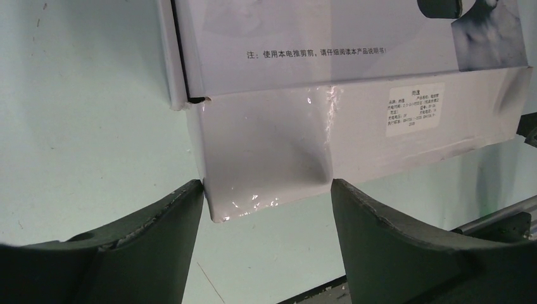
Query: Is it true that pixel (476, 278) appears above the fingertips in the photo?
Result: no
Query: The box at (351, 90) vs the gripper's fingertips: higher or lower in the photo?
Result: higher
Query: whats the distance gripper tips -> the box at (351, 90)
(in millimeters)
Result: 70 mm
